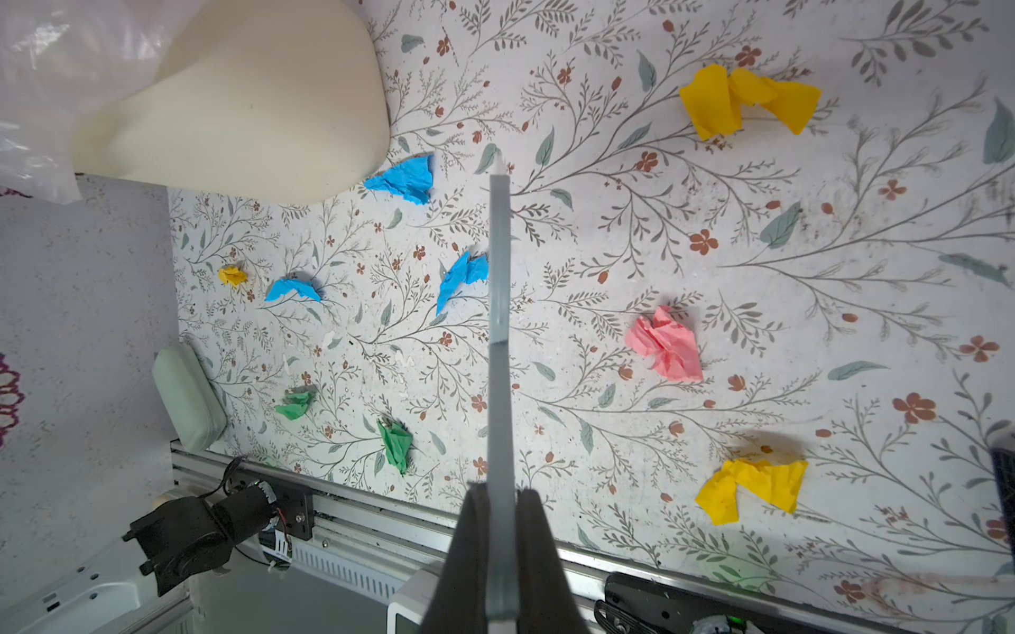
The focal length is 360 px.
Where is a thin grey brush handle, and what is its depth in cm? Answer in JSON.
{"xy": [502, 571], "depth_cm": 7.4}
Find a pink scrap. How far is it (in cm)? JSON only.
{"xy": [661, 339], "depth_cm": 28.4}
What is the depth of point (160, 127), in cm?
24.9
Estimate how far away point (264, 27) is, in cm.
25.3
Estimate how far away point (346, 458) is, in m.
0.471
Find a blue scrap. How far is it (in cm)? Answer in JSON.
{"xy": [407, 179], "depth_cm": 39.1}
